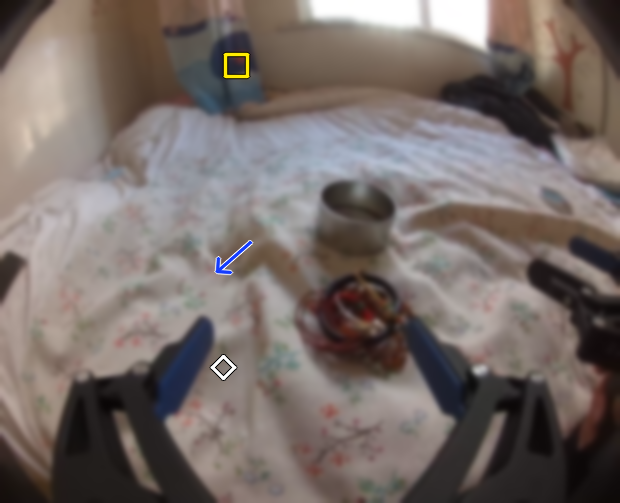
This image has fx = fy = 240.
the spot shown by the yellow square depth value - 70.9 cm
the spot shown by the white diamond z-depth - 17.8 cm
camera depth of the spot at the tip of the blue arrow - 29.9 cm
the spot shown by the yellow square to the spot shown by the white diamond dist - 102.3 cm
